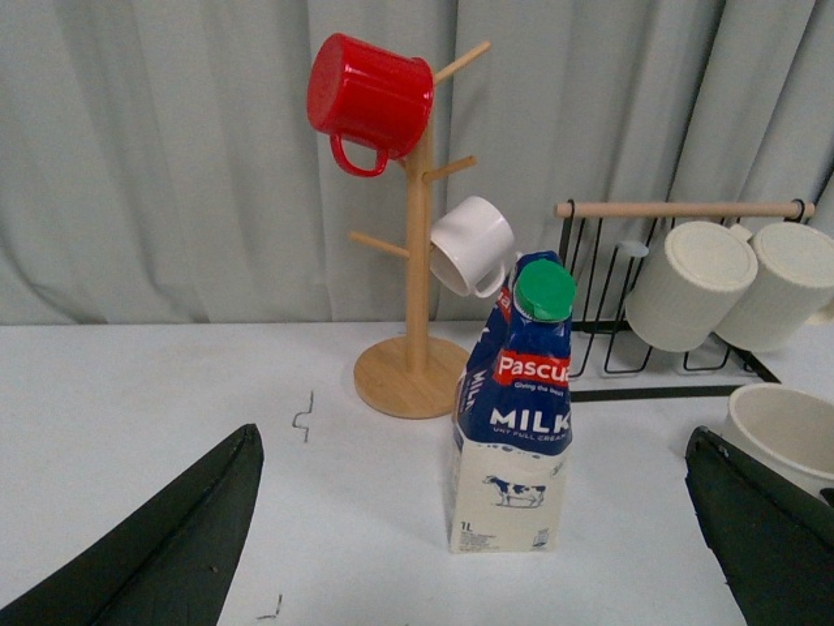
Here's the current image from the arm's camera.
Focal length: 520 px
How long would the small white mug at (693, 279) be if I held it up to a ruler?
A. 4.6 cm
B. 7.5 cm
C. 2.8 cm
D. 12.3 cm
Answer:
D.
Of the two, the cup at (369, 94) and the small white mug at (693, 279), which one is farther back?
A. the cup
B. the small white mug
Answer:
B.
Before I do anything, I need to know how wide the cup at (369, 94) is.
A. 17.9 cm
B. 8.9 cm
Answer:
B.
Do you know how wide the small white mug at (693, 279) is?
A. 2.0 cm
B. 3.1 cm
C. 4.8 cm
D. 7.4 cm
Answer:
D.
